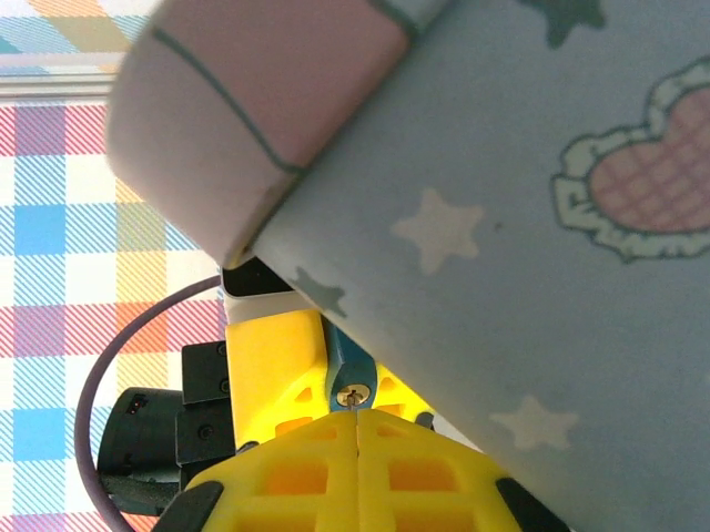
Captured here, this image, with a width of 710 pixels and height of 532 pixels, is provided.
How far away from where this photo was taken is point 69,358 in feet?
2.427

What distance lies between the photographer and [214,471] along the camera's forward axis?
68mm

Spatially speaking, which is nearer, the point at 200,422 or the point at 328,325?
the point at 328,325

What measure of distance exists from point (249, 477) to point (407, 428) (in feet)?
0.097

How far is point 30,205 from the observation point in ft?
2.467

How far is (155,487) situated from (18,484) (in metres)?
0.735

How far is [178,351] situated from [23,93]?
0.519 meters

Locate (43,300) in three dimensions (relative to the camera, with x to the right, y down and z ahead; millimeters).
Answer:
(-527, 57, 744)

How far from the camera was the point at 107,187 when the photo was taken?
2.482 feet

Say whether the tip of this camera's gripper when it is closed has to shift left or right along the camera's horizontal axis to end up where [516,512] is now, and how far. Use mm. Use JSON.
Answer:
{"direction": "right", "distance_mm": 20}

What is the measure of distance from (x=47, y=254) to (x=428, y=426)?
32.80 inches

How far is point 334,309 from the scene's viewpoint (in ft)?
0.194

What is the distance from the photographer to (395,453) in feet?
0.235

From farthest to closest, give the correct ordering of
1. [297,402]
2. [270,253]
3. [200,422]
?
1. [200,422]
2. [297,402]
3. [270,253]

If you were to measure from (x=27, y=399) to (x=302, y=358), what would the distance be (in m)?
0.851

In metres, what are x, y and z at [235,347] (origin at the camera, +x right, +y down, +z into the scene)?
(-0.031, 0.022, 0.120)

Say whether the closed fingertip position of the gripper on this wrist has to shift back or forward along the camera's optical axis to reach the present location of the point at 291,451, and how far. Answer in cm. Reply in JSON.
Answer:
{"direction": "back", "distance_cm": 2.0}

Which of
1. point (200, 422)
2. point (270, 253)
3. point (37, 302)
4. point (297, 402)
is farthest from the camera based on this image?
point (37, 302)

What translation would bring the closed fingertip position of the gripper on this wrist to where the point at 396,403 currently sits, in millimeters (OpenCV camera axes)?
(11, 1, 23)

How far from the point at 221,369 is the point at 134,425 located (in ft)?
0.277

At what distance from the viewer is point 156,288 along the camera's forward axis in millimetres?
750

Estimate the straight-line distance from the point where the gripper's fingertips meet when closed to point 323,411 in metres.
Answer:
0.017

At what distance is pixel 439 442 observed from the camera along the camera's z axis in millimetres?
74

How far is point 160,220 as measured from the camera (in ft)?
2.481

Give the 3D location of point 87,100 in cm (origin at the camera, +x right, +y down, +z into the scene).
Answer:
(-46.2, -29.4, 75.9)

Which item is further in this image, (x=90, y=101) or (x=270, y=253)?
(x=90, y=101)

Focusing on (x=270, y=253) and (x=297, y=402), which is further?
(x=297, y=402)
